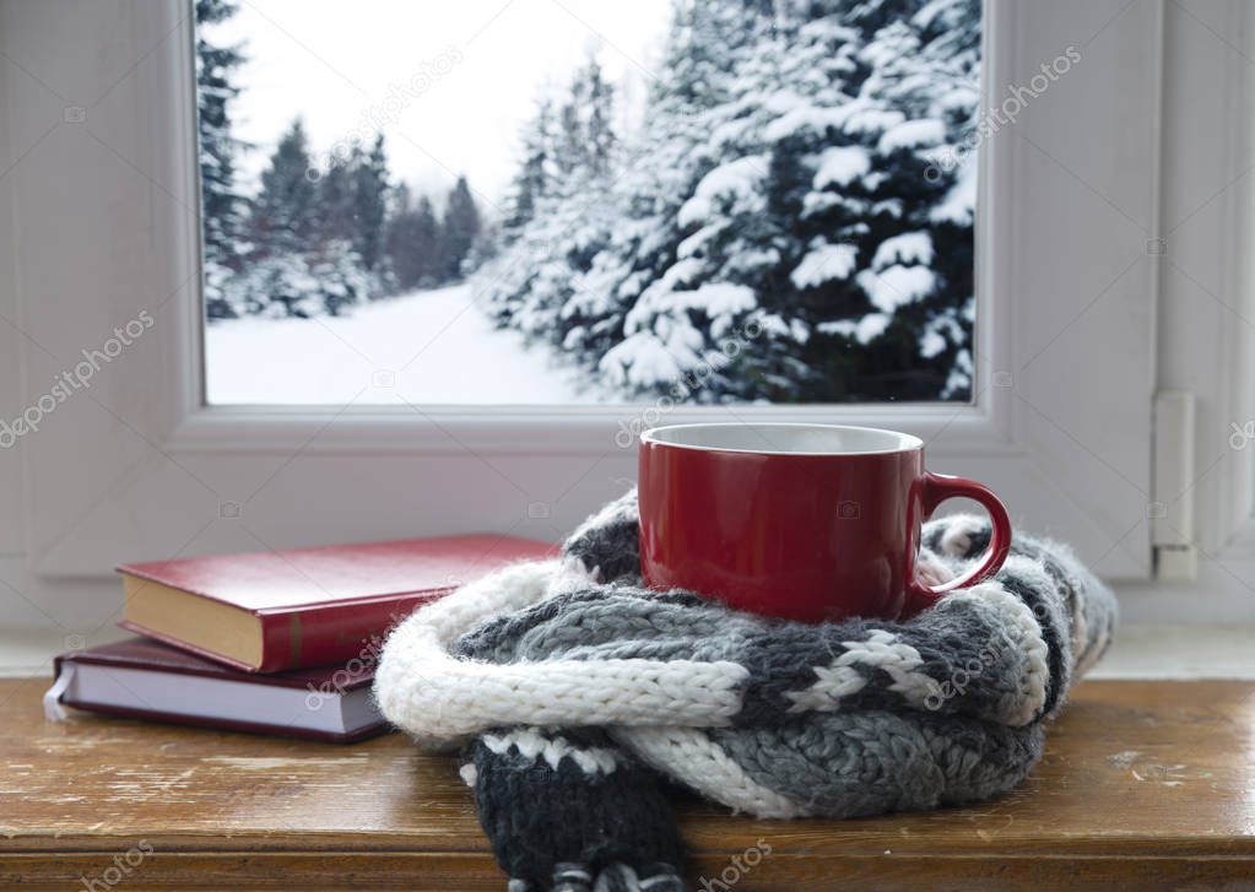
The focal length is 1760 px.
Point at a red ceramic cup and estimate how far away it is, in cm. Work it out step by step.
Location: (799, 517)
Endpoints: (640, 502), (1010, 540)
Apparent size = √((1010 - 640)² + (540 - 502)²) = 372 px
Real size ≈ 14.1 cm
Depth = focal length · real size / apparent size = 1760 · 14.1 / 372 = 66.7 cm
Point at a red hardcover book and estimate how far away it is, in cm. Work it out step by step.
Location: (307, 598)
Endpoints: (118, 623), (555, 552)
Apparent size = √((555 - 118)² + (623 - 552)²) = 443 px
Real size ≈ 19.3 cm
Depth = focal length · real size / apparent size = 1760 · 19.3 / 443 = 76.7 cm
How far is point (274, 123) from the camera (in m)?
0.930
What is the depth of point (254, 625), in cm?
72.7
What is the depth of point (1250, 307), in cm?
90.6
